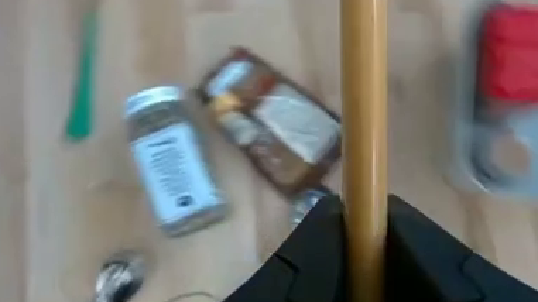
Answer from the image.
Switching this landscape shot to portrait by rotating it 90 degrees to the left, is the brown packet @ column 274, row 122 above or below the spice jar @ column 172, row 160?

above

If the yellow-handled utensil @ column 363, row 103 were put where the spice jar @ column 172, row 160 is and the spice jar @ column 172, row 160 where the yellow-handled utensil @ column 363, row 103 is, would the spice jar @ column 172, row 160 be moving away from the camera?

no

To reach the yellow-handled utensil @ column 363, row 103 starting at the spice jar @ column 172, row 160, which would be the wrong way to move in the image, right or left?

left

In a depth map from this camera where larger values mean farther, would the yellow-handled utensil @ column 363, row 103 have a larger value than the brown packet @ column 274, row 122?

no

